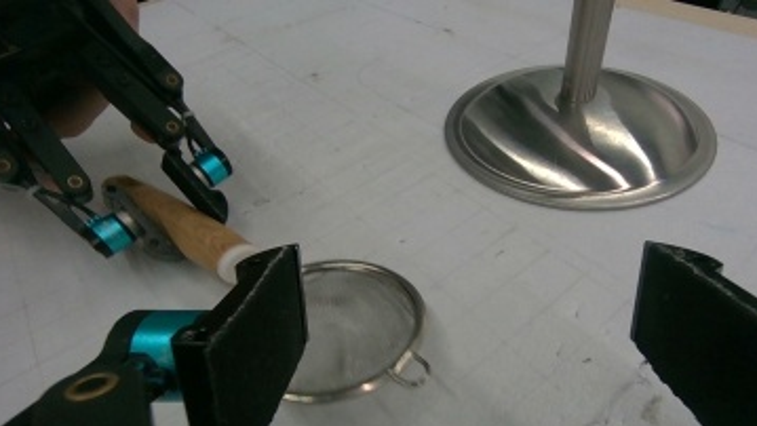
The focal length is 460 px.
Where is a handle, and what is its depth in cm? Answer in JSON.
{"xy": [205, 239], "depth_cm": 19.1}
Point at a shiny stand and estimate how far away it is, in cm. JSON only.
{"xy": [578, 136], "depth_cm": 24.3}
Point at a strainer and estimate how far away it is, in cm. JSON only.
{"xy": [363, 302], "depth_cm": 18.8}
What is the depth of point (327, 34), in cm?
39.7
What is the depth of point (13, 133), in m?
0.175
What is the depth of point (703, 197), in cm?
21.3
